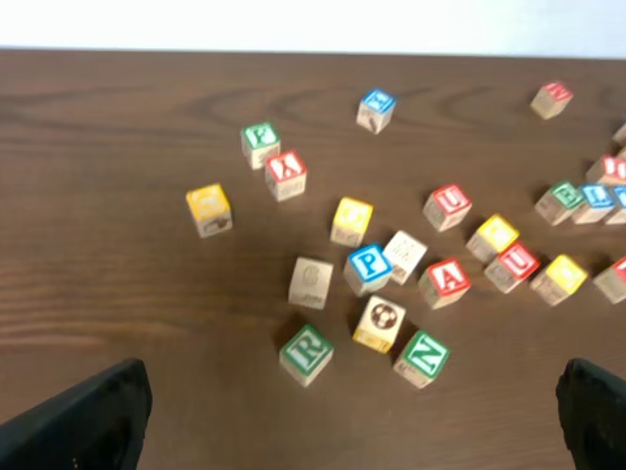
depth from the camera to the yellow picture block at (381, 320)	328 mm.
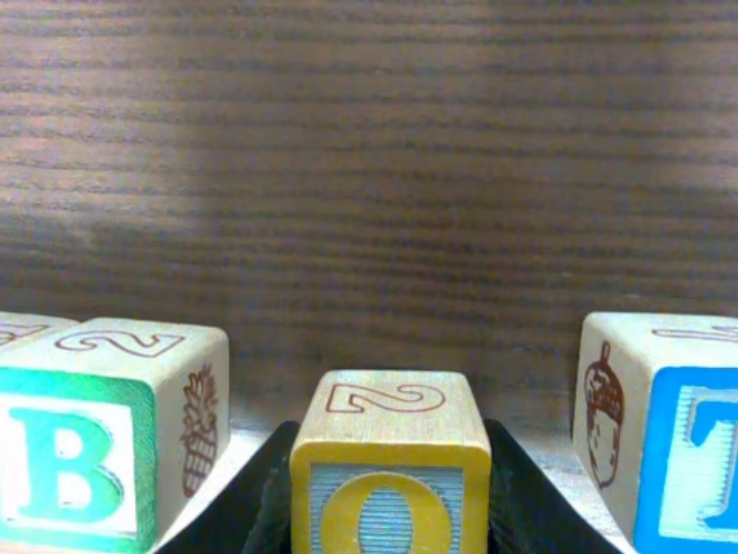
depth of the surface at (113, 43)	97 mm.
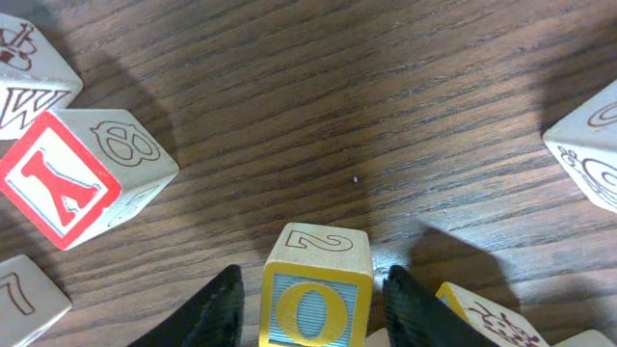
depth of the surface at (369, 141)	103 mm.
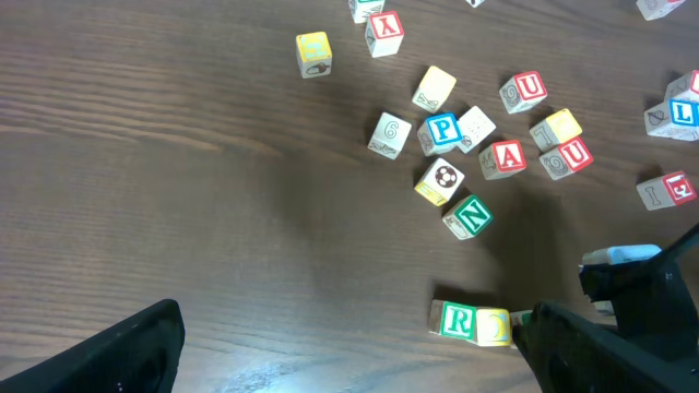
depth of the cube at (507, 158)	340 mm.
